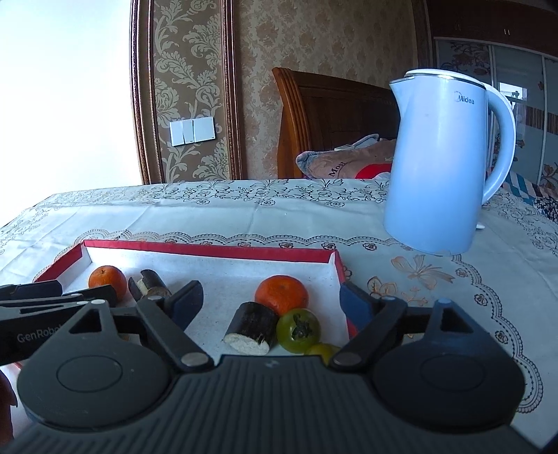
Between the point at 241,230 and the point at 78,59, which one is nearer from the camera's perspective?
the point at 241,230

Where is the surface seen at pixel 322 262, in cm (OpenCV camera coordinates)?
(5.1, 4.0, 25.0)

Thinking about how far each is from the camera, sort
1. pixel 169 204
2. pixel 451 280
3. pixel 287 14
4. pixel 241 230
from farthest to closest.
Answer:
pixel 287 14, pixel 169 204, pixel 241 230, pixel 451 280

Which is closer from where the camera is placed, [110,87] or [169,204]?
[169,204]

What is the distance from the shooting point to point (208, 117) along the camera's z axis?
910mm

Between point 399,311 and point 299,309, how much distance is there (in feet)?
0.352

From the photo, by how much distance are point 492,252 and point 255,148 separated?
3.372 feet

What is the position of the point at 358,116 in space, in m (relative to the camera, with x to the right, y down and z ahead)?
(0.525, -0.625, 1.405)

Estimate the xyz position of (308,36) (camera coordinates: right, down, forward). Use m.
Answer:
(0.203, -0.987, 1.127)

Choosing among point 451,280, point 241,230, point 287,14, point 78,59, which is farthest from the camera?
point 287,14

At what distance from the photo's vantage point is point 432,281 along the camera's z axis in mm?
237

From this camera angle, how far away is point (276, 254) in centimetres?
25.5

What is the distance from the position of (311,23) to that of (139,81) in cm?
99.3

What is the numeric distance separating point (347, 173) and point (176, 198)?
66.8 cm

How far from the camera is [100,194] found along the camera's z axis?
22.32 inches

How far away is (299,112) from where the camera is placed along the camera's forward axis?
109.5 centimetres

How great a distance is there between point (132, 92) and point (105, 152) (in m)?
0.224

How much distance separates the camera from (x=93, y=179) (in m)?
0.756

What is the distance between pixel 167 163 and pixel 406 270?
0.845 metres

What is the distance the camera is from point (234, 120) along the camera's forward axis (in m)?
0.982

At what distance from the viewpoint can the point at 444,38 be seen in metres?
2.182

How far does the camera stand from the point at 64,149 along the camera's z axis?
67.0 centimetres
